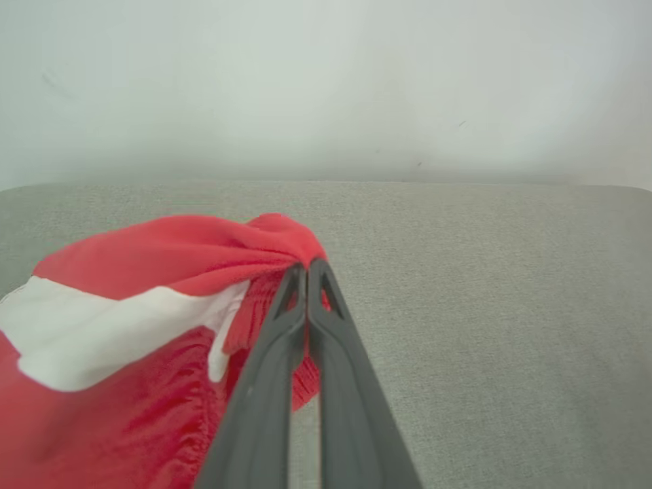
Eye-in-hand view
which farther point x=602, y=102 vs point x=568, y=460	point x=602, y=102
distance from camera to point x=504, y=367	12 inches
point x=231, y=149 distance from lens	19 inches
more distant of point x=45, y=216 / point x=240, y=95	point x=240, y=95
